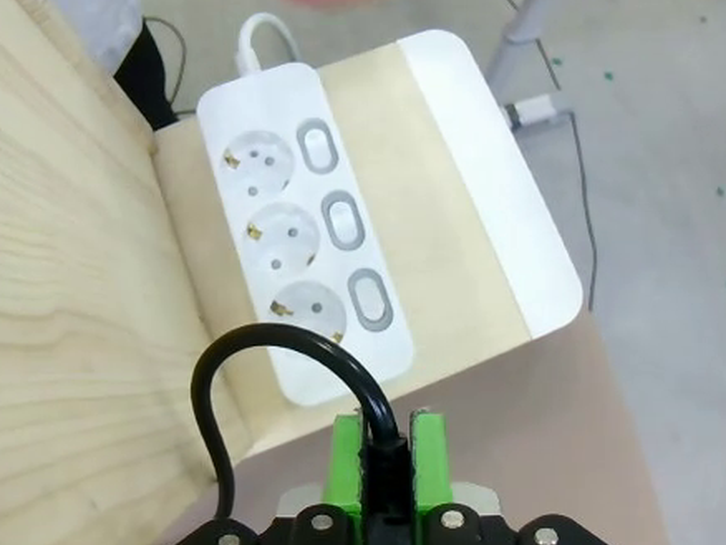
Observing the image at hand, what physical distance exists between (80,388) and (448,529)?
0.320ft

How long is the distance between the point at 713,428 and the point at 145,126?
1442 millimetres

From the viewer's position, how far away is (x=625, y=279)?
133.0cm

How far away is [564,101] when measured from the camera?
138.2 cm

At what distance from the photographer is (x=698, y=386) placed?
1286 millimetres

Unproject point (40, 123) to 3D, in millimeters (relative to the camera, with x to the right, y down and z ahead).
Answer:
(-105, -49, 173)

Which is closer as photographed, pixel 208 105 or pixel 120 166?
pixel 120 166

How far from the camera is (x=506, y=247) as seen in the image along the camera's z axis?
335 mm

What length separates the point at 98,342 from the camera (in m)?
0.164

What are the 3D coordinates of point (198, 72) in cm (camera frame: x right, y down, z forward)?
(-40.9, -49.8, 139.7)

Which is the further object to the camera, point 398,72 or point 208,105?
point 398,72

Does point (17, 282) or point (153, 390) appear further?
point (153, 390)

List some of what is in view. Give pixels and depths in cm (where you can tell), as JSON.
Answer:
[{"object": "power strip", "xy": [309, 219], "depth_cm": 29.6}, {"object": "cable", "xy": [264, 335]}]

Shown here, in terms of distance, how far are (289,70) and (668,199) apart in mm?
1333

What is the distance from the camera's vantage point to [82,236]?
180 millimetres

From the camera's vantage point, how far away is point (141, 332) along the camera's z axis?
20.7 centimetres

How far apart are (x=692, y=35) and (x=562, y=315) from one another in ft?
5.190

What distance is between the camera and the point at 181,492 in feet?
0.583
